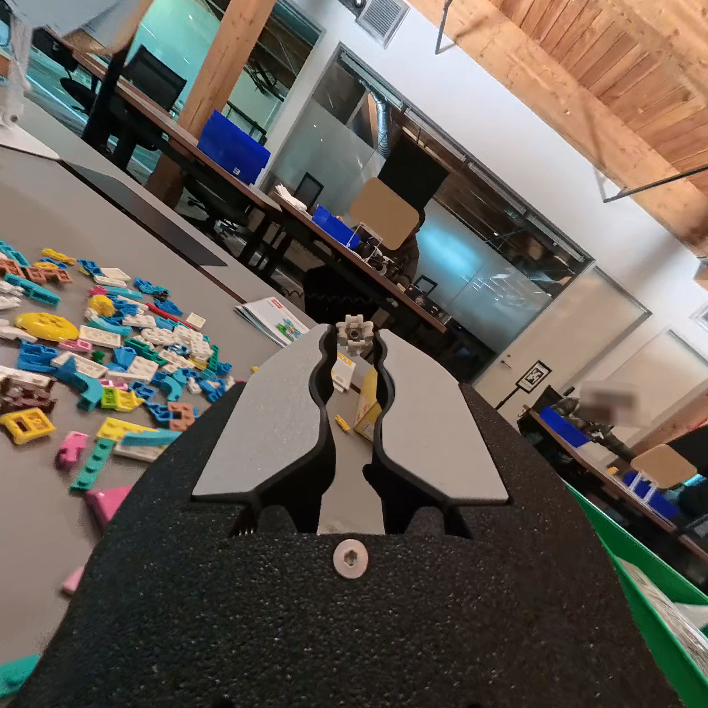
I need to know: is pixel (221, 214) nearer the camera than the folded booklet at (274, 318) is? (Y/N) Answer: N
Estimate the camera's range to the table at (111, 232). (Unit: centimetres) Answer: 36.9 cm
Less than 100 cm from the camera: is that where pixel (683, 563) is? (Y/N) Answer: N
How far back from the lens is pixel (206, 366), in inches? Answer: 10.9 in
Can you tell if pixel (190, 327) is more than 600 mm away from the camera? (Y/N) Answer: N
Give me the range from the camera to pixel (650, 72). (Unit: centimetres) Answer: 247.5 cm
